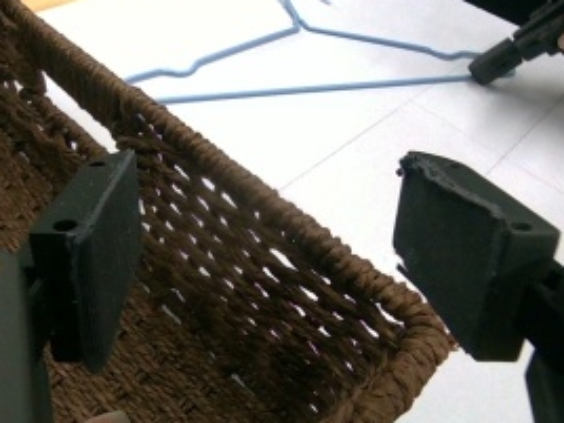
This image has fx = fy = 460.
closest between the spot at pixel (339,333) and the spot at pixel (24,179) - the spot at pixel (339,333)
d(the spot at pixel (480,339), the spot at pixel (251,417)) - 15.3cm
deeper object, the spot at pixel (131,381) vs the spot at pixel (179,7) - the spot at pixel (179,7)
